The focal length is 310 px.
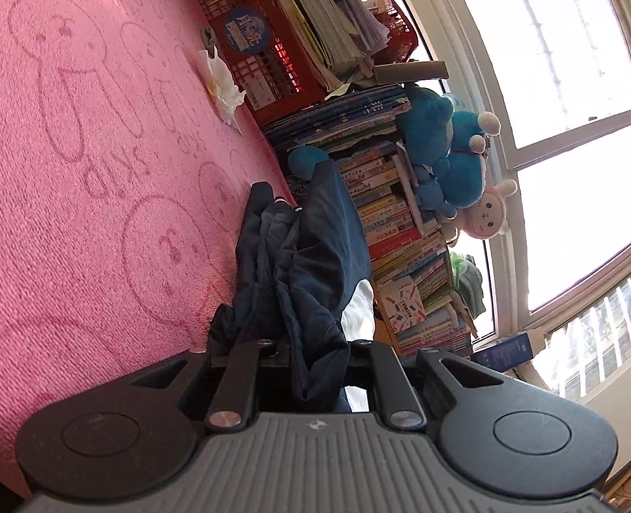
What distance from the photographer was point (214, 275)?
17.1 cm

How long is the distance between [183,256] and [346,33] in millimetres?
473

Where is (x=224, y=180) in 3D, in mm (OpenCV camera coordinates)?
(-77, -64, 246)

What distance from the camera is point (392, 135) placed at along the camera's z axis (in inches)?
22.64

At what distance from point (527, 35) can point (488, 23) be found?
0.191 meters

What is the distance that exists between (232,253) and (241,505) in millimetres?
181

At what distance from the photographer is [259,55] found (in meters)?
0.454

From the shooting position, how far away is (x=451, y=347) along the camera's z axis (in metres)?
0.855

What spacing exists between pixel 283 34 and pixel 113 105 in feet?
1.460

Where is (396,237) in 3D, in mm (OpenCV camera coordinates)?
(184, -42, 681)

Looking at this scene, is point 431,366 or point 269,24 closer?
point 431,366

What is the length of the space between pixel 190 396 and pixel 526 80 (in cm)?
109.6

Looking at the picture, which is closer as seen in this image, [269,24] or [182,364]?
[182,364]

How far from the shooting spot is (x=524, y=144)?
72.5 cm

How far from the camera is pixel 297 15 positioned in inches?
14.27

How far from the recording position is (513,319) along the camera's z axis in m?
0.993

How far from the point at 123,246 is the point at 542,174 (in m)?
1.112

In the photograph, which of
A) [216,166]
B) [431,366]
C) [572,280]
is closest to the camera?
[431,366]

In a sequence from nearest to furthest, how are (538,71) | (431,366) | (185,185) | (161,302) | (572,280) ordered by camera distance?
(431,366), (161,302), (185,185), (538,71), (572,280)

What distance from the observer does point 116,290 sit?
0.091 m

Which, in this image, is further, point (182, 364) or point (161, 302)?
point (161, 302)

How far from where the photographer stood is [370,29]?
0.412m

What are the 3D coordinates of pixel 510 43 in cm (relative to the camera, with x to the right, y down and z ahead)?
(61.1, -66.5, 63.9)
